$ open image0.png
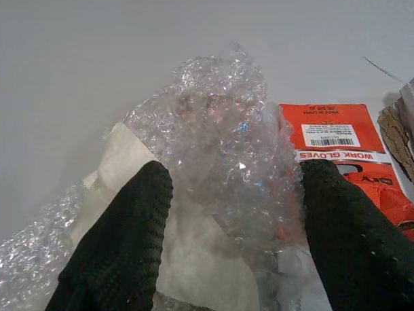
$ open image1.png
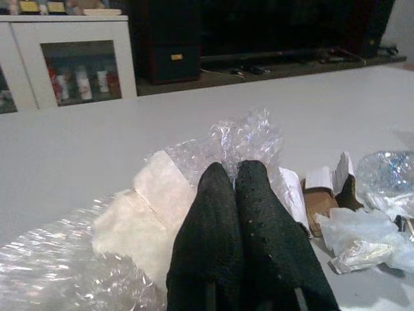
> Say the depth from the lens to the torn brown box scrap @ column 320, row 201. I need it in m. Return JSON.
{"result_m": 0.262}
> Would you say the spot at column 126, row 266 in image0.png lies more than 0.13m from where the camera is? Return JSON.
{"result": false}
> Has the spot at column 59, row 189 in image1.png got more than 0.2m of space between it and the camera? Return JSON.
{"result": true}
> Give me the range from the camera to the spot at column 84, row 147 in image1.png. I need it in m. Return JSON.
{"result_m": 0.408}
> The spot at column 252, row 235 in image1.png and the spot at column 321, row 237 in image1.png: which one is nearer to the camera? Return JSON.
{"result": "spot at column 252, row 235 in image1.png"}
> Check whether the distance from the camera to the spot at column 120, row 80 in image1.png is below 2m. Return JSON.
{"result": true}
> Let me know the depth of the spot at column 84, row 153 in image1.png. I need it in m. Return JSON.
{"result_m": 0.391}
